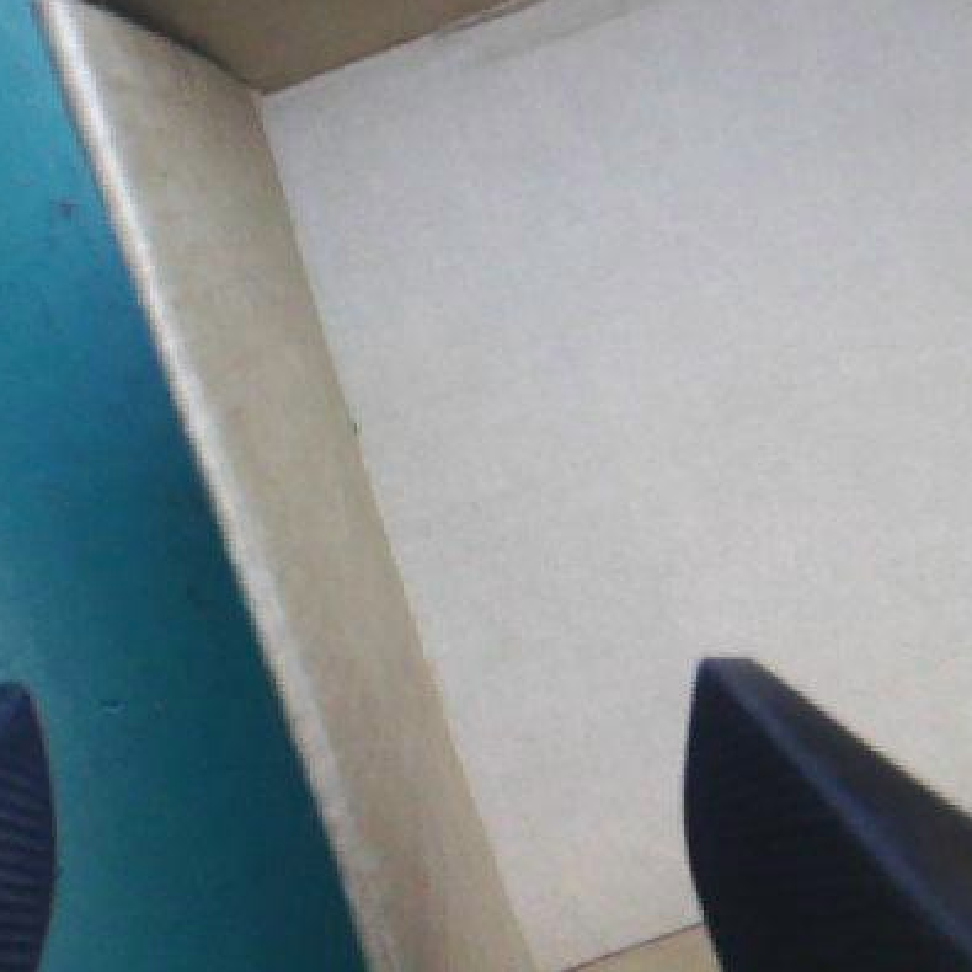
I need to point straight at the box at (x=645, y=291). How much left/right, how much up/down (cm)? A rough figure will do. Answer: Getting the TCP in line with the box takes 6 centimetres right and 2 centimetres up.
Given the gripper's current pointing direction, how far ahead of the fingertips is the box (cm)? A rough figure will do. Answer: The box lies ahead of the gripper tips, along the gripper axis, by 13 centimetres.
